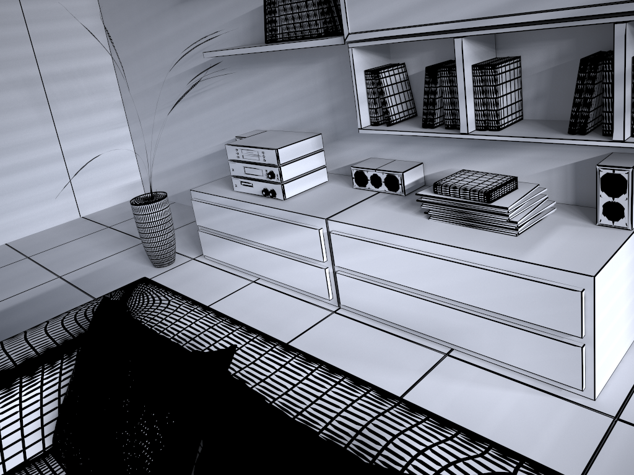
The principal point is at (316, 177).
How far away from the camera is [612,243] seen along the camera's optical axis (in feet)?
6.03

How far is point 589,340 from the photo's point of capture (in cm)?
172

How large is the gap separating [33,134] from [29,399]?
331cm

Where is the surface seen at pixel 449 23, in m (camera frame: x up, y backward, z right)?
(0.57, -2.01, 0.49)

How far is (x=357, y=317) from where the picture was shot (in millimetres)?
2466

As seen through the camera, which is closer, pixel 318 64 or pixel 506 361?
pixel 506 361

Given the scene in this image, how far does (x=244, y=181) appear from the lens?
9.73 feet

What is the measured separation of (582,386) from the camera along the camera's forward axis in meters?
1.76

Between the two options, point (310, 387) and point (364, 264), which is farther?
point (364, 264)

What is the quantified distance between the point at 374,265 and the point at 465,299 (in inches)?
16.7

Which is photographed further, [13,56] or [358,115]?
[13,56]

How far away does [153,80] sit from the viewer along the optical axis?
427 cm

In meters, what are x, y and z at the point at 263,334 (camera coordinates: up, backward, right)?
(-0.41, -1.42, -0.14)

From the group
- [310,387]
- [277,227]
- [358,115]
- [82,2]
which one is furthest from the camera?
[82,2]

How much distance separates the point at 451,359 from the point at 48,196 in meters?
3.58

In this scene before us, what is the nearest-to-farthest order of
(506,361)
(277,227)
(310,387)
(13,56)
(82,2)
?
(310,387)
(506,361)
(277,227)
(13,56)
(82,2)

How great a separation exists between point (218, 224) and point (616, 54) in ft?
7.01

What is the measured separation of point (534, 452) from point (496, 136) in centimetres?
106

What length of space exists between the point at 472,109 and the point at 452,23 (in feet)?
1.13

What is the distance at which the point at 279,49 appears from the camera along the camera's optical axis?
8.96 ft

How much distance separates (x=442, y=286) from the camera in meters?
2.05

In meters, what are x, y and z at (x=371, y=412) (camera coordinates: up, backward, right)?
(-0.47, -1.08, 0.11)

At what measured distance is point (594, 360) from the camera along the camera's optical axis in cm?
173
